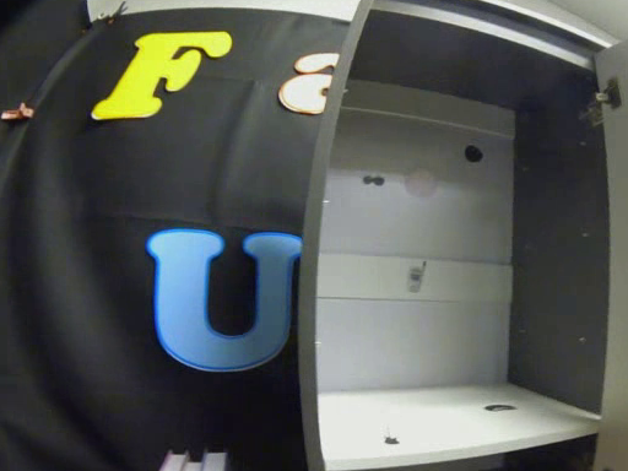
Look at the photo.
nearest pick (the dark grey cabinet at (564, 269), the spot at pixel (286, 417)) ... The dark grey cabinet at (564, 269)
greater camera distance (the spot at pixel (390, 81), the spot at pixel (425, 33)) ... The spot at pixel (390, 81)
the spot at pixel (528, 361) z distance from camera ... 54.4cm
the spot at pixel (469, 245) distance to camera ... 65.4cm
